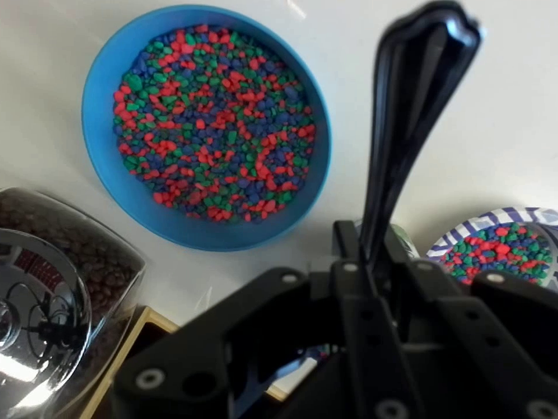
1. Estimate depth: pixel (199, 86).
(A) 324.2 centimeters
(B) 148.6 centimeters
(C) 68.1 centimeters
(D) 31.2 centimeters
D
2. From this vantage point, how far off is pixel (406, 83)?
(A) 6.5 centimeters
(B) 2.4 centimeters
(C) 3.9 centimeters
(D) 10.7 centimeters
D
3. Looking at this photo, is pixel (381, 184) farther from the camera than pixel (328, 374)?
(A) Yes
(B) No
A
